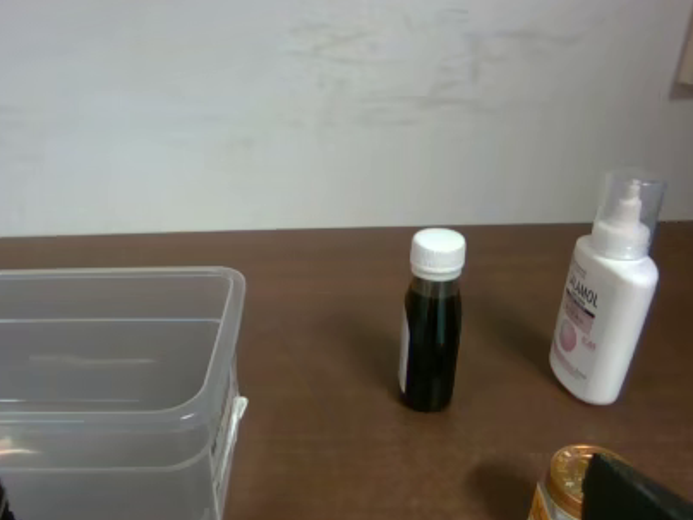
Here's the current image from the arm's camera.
In the wrist camera image, which vertical direction is the dark bottle from the container at (563, 469)? Reply with down or up.
Up.

For a robot that picked up the dark bottle, which way would it carry it to reach the container at (563, 469), left or right in the frame?
Right.

If the gripper fingers can only open to 1 cm, is the dark bottle too wide to fit between them?
Yep.

